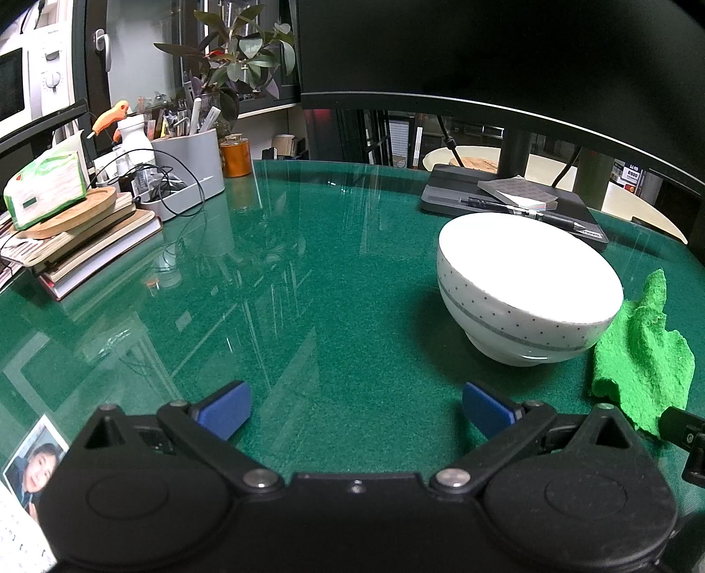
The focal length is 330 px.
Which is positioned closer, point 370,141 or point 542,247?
point 542,247

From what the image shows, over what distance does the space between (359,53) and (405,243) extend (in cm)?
22.0

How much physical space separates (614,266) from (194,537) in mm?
370

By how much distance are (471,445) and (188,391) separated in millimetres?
144

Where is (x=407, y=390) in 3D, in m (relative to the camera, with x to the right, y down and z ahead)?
(0.025, 0.043, 0.158)

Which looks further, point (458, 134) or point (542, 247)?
point (458, 134)

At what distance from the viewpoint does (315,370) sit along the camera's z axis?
0.169 meters

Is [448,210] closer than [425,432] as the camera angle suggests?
No

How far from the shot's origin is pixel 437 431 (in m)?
0.139

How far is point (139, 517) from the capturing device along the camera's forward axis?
3.8 cm

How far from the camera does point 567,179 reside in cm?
63.4

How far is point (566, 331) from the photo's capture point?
0.116m

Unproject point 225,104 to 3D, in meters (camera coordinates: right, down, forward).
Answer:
(-0.236, -0.356, 0.472)

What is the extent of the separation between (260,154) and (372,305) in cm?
177.1

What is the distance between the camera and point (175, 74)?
877 millimetres

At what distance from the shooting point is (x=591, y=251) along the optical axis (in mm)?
159

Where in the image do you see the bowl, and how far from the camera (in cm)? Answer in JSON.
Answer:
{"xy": [529, 282], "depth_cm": 13.3}

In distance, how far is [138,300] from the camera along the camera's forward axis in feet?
0.703
